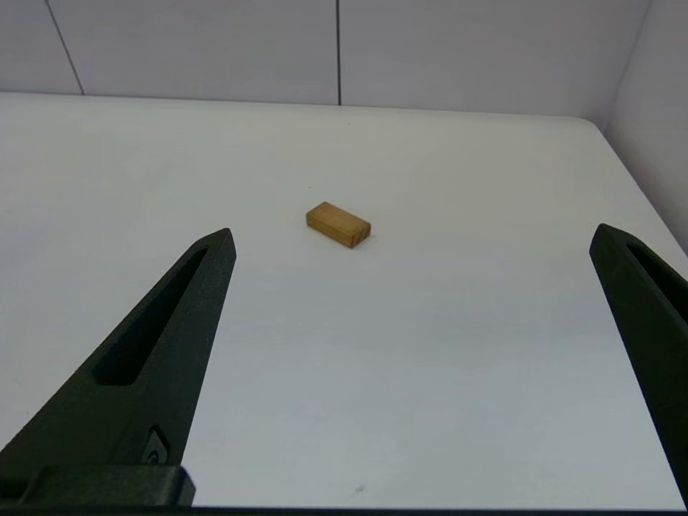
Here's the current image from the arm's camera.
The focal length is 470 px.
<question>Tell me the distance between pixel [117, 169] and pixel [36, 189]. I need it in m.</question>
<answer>0.091 m</answer>
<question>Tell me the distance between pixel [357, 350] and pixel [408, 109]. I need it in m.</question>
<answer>0.444 m</answer>
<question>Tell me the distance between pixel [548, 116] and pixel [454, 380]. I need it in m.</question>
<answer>0.495 m</answer>
